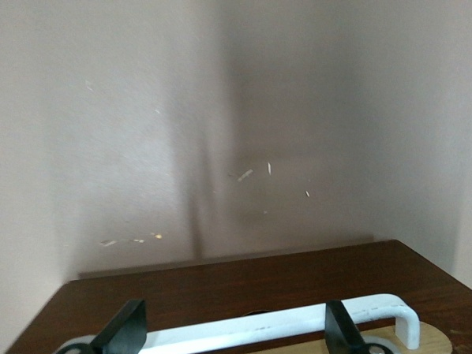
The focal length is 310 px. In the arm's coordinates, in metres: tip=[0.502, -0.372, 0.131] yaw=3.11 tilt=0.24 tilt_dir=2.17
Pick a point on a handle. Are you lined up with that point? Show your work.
Handle: at (276, 323)
Spot straight below the gripper: (223, 217)
Gap right in the image ≈ 0.022 m
Gap up in the image ≈ -0.011 m
Image right, in the arm's axes = (cos(yaw), sin(yaw)) = (cos(3.11), sin(3.11)) = (-1.000, 0.032)
Image up, in the arm's axes = (-sin(yaw), cos(yaw)) = (-0.032, -1.000)
Move = gap right × image right + gap up × image up = 0.022 × (-1.000, 0.032) + (-0.011) × (-0.032, -1.000) = (-0.022, 0.012) m
Target = tip + move = (0.502, -0.372) + (-0.022, 0.012) = (0.480, -0.360) m
Length of the move = √((-0.022)² + 0.012²) = 0.025 m
Lined up (within 0.02 m)? 0.025 ≥ 0.02, so no
